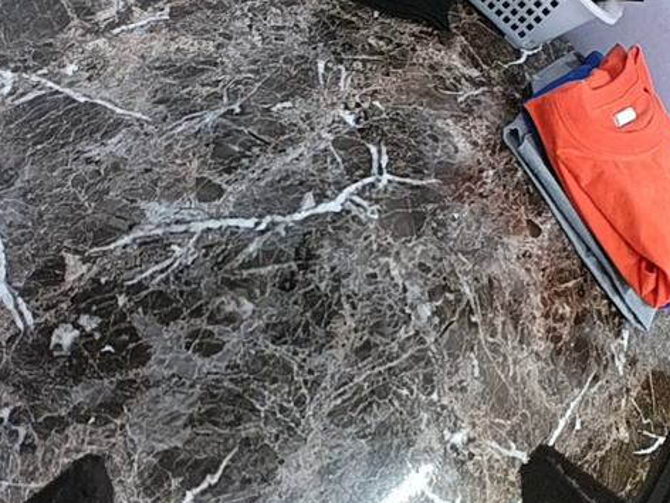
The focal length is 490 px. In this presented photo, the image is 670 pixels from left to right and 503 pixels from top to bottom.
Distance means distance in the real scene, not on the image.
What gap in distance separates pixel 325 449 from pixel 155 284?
121 millimetres

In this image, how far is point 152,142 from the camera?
0.844 ft

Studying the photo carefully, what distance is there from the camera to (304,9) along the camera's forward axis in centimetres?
34.4

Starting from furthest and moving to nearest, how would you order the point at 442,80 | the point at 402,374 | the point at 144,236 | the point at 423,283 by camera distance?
the point at 442,80 > the point at 423,283 > the point at 402,374 > the point at 144,236

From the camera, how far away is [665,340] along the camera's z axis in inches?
15.68

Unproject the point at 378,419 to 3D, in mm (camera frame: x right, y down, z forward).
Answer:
(24, 92, 257)

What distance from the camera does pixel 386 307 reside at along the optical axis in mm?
283

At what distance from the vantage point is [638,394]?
35.6 cm

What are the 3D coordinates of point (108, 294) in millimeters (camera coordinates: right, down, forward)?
(-111, 22, 221)

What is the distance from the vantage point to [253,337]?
0.24 metres

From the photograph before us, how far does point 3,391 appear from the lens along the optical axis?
184 mm

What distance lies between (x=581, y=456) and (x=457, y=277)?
0.553 feet

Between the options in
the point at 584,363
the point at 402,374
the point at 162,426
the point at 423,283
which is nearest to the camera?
the point at 162,426

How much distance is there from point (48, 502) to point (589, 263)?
15.74 inches

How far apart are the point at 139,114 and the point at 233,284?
4.50 inches

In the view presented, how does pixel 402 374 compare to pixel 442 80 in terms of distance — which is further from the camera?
pixel 442 80

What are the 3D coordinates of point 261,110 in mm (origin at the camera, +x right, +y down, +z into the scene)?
(-46, -89, 295)

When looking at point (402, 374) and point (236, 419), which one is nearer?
point (236, 419)

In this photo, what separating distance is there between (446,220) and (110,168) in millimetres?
215

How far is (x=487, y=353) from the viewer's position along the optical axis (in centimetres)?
30.2

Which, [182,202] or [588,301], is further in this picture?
[588,301]

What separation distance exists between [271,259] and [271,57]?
14.6cm

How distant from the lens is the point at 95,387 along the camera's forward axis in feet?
0.67
